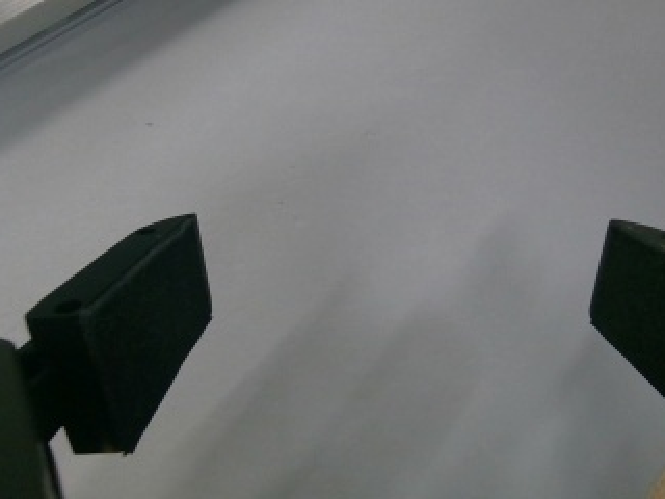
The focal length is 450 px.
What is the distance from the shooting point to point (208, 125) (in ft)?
0.56

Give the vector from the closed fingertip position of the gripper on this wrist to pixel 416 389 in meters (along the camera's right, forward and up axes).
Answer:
(0.003, 0.009, -0.031)

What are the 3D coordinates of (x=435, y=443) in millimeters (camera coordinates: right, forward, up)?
(27, 114, -50)

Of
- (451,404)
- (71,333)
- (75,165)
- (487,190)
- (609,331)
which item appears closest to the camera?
(71,333)

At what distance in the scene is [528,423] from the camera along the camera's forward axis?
11.3 centimetres

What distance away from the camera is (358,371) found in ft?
0.41

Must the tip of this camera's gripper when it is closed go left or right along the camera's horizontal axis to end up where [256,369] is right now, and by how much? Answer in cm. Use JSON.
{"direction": "left", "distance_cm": 4.1}

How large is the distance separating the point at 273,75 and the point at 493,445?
0.15 meters

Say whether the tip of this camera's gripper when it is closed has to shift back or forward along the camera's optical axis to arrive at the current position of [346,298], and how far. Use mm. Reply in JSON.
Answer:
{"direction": "forward", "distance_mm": 23}

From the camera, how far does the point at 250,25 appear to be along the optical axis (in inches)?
7.67

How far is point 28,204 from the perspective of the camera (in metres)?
0.16

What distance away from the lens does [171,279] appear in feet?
0.28

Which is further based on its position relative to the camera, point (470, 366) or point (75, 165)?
point (75, 165)

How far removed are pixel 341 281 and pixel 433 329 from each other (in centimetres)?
3.1

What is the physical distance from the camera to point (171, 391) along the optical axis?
127 millimetres

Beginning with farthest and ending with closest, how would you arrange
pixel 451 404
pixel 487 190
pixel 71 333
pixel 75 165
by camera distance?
pixel 75 165
pixel 487 190
pixel 451 404
pixel 71 333

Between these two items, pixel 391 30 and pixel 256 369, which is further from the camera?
pixel 391 30

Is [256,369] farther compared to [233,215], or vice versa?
[233,215]

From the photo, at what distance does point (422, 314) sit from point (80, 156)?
0.14 metres

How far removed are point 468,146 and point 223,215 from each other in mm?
88

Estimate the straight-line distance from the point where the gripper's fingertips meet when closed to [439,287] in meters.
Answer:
0.03

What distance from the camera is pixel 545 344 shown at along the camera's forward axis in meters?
0.12

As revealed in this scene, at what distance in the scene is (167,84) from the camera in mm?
183

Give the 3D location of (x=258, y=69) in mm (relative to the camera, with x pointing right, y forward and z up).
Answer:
(-29, 182, 72)

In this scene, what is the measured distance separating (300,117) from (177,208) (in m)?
0.06

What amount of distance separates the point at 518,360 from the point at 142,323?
0.314 ft

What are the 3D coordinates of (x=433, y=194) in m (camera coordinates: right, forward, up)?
(0.034, 0.148, 0.018)
